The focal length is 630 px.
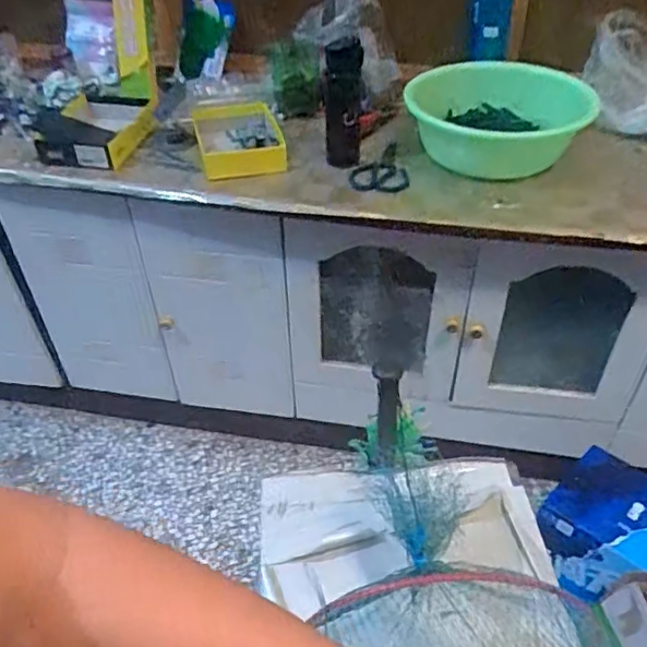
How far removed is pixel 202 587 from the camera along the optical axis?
0.254 metres

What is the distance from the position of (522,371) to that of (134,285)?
0.827 metres

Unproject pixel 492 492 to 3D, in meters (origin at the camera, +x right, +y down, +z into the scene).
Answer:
(0.187, 0.188, 0.674)

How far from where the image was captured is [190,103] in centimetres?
127.9

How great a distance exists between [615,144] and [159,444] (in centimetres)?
122.2

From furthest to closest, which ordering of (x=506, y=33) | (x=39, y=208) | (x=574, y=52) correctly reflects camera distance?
1. (x=574, y=52)
2. (x=506, y=33)
3. (x=39, y=208)

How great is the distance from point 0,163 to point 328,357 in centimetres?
72.0

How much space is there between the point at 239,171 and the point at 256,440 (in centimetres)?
70.7

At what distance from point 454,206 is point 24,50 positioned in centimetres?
97.6

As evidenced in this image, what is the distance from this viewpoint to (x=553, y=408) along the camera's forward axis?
133.1 cm

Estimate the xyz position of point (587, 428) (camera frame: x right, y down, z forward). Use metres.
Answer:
(0.577, 0.231, 1.346)

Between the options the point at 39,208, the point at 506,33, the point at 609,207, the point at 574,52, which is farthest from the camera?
the point at 574,52

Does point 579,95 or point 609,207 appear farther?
point 579,95

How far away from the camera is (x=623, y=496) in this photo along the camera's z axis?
1.147 meters

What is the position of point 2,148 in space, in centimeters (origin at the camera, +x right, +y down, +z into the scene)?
(-58.7, -31.4, 118.9)

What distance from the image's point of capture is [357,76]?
1155 millimetres

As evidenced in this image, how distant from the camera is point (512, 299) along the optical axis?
116.1 centimetres

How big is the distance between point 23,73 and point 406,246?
0.888 metres

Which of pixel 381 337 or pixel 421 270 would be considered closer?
pixel 421 270

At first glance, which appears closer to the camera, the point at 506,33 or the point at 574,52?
the point at 506,33

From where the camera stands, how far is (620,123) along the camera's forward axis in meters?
1.229

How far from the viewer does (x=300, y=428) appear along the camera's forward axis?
1525 mm

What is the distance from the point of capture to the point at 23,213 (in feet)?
4.055
